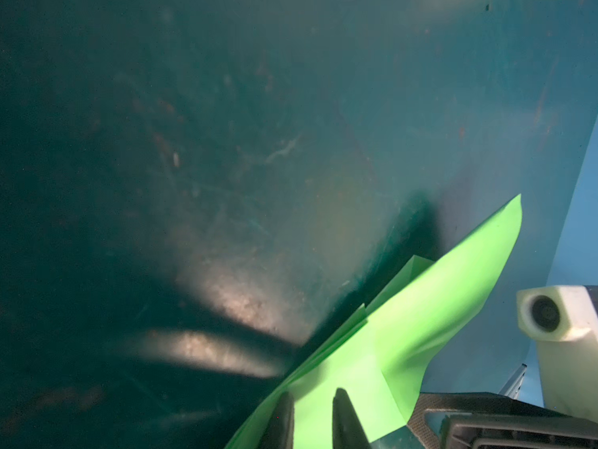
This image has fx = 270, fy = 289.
**Question:** Could you check which is nearer to the camera, the surface at (293, 156) or the surface at (411, 41)? Tell me briefly.
**Answer:** Going with the surface at (293, 156).

**Question:** The surface at (411, 41) from the surface at (319, 62), distance? A rough figure will do. Tell me briefly.
**Answer:** roughly 5 centimetres

**Question:** The surface at (523, 165) is how far from the surface at (293, 156)? A rough figure will do. Tell me briefly.
**Answer:** Roughly 23 centimetres.

**Question:** Who's farther from the camera here, the surface at (415, 131) or the surface at (219, 248)? Tell me briefly.
**Answer:** The surface at (415, 131) sits farther back.

